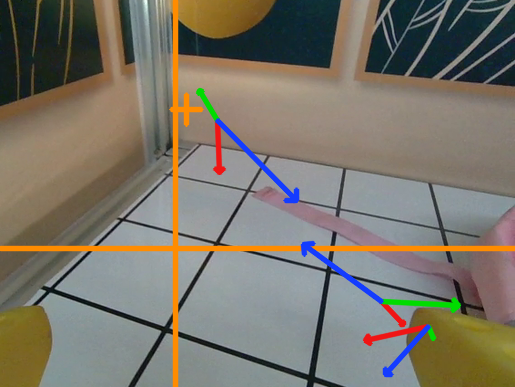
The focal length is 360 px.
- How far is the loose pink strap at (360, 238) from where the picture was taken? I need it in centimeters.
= 33.8
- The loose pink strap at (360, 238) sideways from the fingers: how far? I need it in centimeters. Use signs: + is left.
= -12.8
